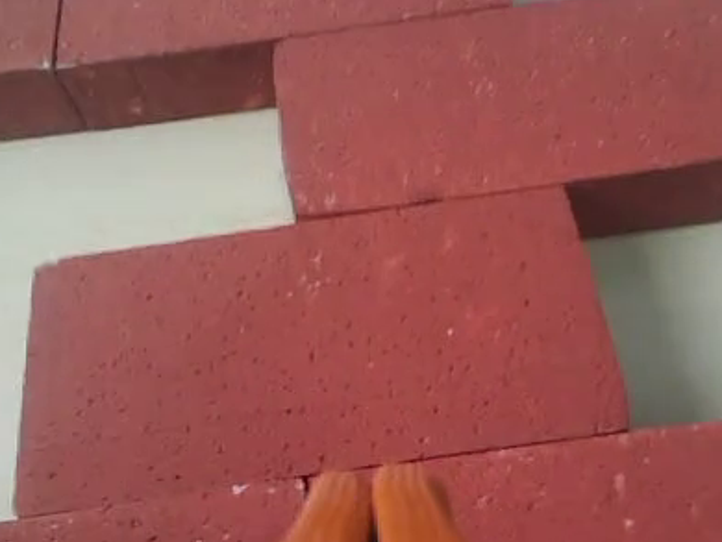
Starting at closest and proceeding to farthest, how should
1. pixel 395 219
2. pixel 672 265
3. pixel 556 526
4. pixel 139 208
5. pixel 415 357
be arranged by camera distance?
1. pixel 556 526
2. pixel 415 357
3. pixel 395 219
4. pixel 672 265
5. pixel 139 208

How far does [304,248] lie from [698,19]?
0.746 ft

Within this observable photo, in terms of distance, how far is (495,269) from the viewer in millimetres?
380

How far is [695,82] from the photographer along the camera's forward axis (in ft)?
1.398

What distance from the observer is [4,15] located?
508 millimetres

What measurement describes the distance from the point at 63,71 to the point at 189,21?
7.0 cm

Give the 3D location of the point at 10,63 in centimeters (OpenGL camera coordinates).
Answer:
(-18.2, 10.8, -48.5)

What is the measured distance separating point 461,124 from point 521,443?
0.529 feet

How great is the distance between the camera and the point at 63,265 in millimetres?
407

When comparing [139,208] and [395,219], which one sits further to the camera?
[139,208]

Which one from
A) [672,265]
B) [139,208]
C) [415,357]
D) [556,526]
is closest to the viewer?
[556,526]

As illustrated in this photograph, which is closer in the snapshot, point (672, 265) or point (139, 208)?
point (672, 265)

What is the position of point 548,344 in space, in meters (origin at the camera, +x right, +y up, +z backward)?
(0.074, -0.029, -0.357)

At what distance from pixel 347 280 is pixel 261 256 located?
0.040 metres

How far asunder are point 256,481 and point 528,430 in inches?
4.07

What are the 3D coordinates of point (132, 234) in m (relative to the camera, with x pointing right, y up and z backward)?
(-0.118, 0.019, -0.476)

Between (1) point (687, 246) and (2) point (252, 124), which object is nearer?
(1) point (687, 246)

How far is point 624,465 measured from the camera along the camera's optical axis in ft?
1.072

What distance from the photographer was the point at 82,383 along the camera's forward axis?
0.372 m

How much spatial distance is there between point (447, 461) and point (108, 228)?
237mm

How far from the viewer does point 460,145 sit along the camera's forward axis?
1.379 feet

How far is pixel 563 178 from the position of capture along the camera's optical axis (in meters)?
0.402

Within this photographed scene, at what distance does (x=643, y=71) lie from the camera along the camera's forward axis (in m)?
0.434
